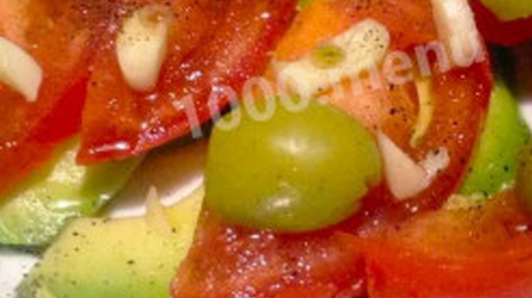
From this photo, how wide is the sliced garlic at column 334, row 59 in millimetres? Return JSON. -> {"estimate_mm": 6}
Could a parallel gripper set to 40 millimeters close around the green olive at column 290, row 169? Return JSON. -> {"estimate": true}
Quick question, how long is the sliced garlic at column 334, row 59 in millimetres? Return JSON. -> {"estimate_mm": 17}
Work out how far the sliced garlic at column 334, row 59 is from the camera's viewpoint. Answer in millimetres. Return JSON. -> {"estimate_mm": 256}
